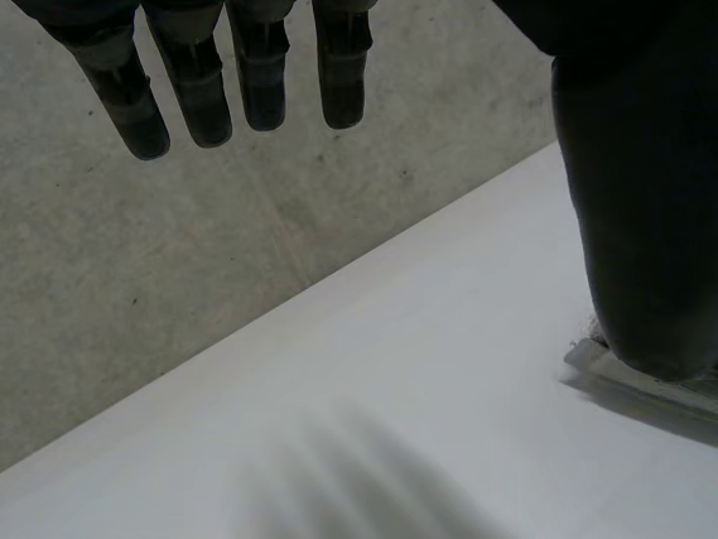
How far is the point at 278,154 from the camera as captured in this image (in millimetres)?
675

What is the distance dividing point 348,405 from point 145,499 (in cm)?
17.5

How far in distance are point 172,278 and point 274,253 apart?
0.451ft

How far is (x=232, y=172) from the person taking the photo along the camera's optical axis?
0.652 meters

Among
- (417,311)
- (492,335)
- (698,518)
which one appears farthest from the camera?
(417,311)

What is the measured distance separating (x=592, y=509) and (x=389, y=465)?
117 millimetres

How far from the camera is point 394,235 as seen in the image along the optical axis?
756 millimetres

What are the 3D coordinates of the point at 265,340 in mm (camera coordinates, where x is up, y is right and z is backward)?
(-84, -111, -585)

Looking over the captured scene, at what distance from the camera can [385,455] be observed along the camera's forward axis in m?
0.303

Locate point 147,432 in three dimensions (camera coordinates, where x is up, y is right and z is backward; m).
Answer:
(-0.164, -0.214, -0.491)

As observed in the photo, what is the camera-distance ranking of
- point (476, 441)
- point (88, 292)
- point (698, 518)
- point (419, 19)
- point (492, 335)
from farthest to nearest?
point (419, 19) > point (88, 292) > point (492, 335) > point (476, 441) > point (698, 518)

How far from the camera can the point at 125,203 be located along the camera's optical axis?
0.602 metres

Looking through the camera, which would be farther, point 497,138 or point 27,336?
point 497,138

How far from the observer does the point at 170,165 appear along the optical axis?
24.43 inches

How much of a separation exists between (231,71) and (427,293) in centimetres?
39.0

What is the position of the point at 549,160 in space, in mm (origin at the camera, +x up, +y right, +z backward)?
(165, 289, -755)

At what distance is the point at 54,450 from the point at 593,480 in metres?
0.573

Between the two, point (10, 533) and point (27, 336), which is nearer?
point (10, 533)

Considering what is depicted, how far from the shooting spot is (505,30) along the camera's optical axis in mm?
814

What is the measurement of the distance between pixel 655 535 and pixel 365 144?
61.8 centimetres

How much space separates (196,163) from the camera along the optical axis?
2.077ft

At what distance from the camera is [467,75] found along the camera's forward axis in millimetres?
791

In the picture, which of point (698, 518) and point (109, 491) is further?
point (109, 491)
